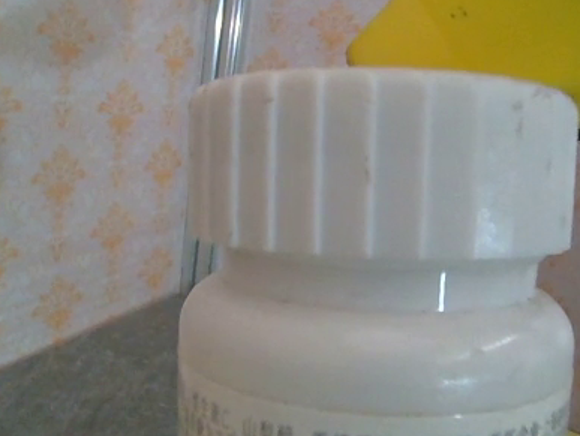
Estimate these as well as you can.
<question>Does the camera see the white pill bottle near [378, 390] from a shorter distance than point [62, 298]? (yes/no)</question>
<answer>Yes.</answer>
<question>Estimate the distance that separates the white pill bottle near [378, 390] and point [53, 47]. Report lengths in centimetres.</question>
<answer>53 centimetres.</answer>
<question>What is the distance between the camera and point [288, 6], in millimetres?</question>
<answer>669 millimetres.</answer>
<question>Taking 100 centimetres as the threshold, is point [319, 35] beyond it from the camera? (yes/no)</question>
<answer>No.</answer>
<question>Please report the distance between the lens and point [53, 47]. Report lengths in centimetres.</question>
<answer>52 centimetres.</answer>
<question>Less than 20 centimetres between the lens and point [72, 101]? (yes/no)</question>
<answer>No.</answer>
